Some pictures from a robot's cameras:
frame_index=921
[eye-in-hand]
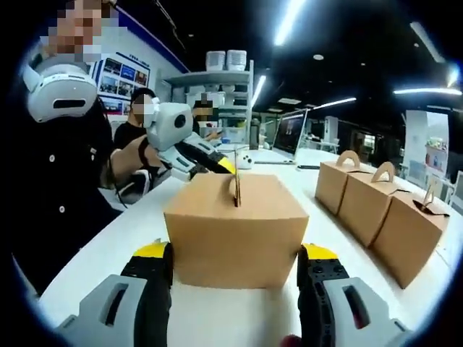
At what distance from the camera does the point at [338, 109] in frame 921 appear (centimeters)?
445.8 centimeters.
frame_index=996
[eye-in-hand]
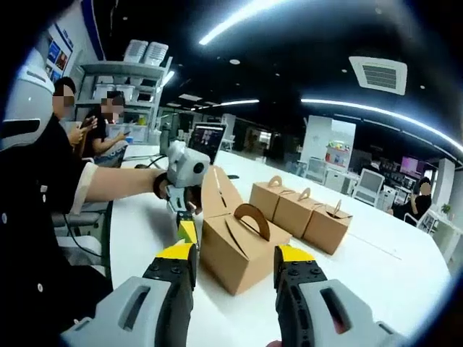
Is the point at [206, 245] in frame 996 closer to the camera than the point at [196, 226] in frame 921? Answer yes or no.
No.
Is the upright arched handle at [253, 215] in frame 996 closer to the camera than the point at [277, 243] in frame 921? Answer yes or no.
No.
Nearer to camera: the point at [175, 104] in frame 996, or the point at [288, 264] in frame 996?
The point at [288, 264] in frame 996.
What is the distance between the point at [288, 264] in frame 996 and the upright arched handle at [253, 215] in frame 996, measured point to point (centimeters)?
12.3 centimeters.
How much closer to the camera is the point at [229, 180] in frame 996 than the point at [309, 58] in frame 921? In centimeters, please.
198.0 centimeters.
